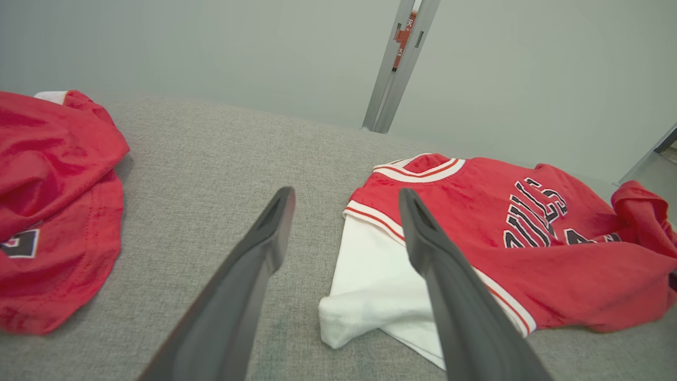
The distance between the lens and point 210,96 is 64.7 cm.
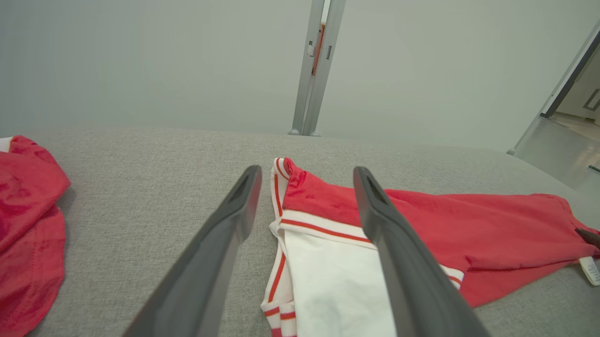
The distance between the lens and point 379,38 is 63.3 cm.
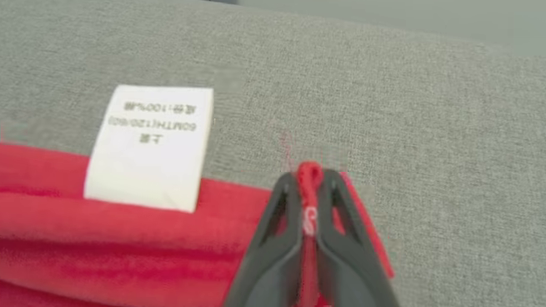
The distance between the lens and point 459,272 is 17.4 cm.
